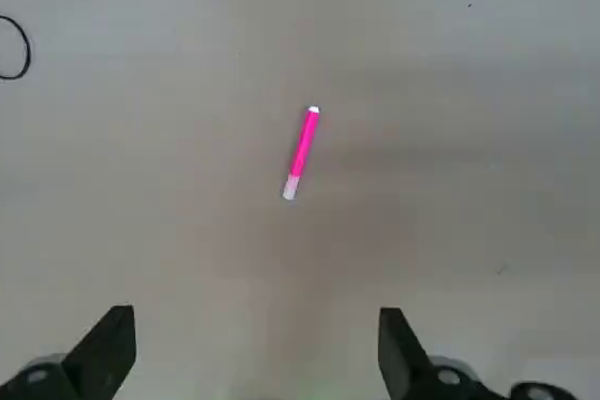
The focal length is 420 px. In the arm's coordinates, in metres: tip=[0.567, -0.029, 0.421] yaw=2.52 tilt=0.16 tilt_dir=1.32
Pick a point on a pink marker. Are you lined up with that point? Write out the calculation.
Pink marker: pixel (314, 113)
Where the gripper would land: (261, 130)
Gap right in the picture: about 0.070 m
Gap up in the picture: about 0.023 m
Picture right, in the arm's axes = (cos(yaw), sin(yaw)) = (cos(2.52), sin(2.52)) = (-0.813, 0.582)
Picture up, in the arm's axes = (-sin(yaw), cos(yaw)) = (-0.582, -0.813)
Move = gap right * picture right + gap up * picture up = 0.070 * (-0.813, 0.582) + 0.023 * (-0.582, -0.813) = (-0.070, 0.022) m
New position = tip + move = (0.567, -0.029) + (-0.070, 0.022) = (0.497, -0.007) m
Distance to move = sqrt((-0.070)^2 + 0.022^2) = 0.073 m
Lined up (within 0.02 m)? 0.073 >= 0.02, so no
